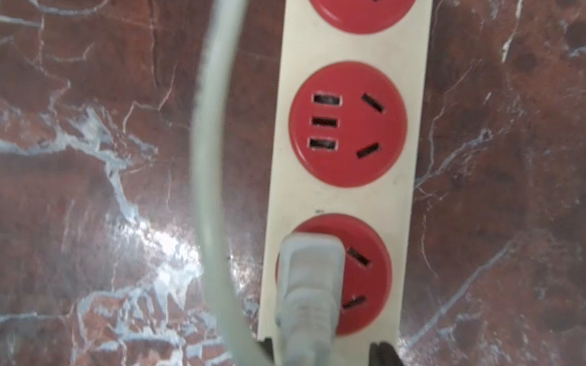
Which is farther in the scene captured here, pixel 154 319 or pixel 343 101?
pixel 154 319

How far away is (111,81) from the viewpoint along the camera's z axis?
0.14 metres

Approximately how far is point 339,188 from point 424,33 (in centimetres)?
5.3

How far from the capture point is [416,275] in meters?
0.13

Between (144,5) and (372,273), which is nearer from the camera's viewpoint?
(372,273)

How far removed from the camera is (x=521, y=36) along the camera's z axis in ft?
0.40

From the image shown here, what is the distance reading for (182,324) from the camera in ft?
0.47

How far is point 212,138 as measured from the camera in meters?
0.14

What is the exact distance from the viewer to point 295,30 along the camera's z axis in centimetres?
10.1

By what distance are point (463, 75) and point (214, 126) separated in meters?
0.10

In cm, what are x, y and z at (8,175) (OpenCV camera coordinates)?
(-11.4, -0.3, 14.4)

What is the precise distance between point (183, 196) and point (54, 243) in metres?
0.06

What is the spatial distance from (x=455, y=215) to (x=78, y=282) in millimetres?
156

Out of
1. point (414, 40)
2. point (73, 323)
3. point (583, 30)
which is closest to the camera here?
point (414, 40)

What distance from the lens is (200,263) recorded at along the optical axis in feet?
0.46

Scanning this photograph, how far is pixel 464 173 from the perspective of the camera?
12.9 centimetres

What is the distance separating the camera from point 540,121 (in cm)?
12.5

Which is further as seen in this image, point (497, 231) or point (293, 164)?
point (497, 231)

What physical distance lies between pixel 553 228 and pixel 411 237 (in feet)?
0.19

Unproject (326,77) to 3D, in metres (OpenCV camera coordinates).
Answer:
(0.011, -0.031, 0.101)

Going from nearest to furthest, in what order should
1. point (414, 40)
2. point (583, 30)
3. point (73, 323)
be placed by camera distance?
point (414, 40), point (583, 30), point (73, 323)

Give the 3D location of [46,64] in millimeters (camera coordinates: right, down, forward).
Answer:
(-97, -45, 139)
